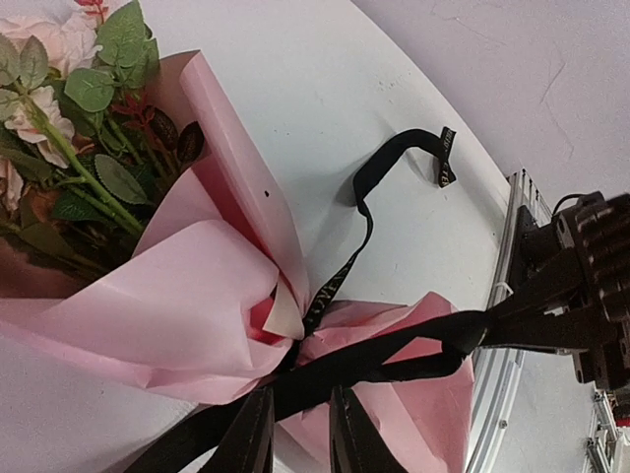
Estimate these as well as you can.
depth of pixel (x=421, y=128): 43.9 cm.
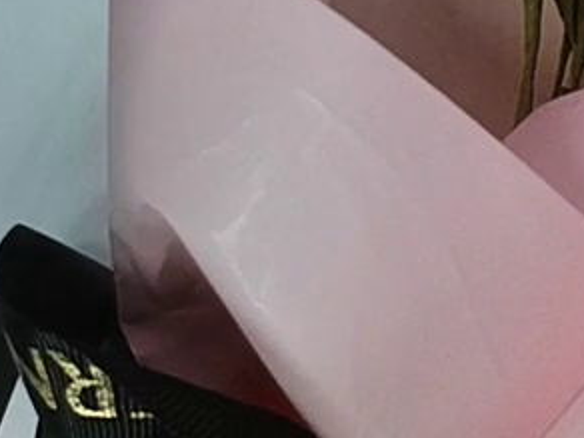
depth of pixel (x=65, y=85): 33.4 cm.
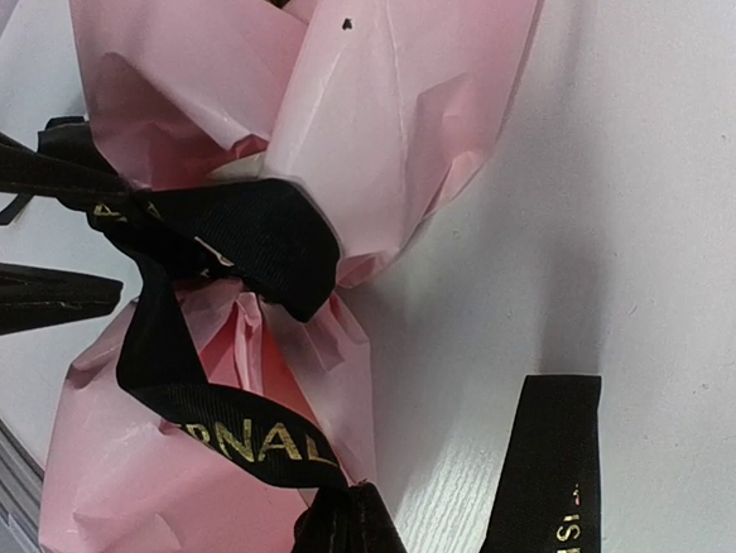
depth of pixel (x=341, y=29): 9.0 cm.
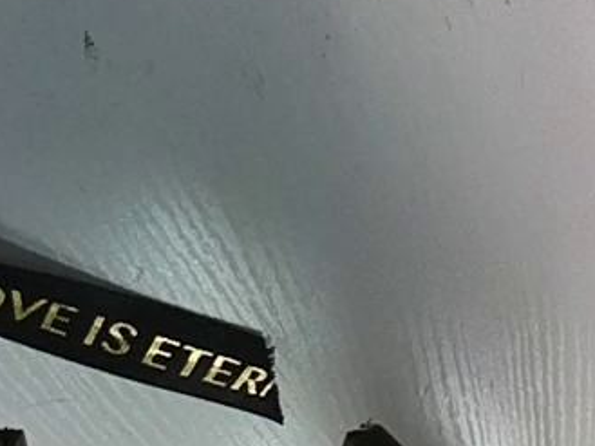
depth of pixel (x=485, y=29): 13.8 cm.
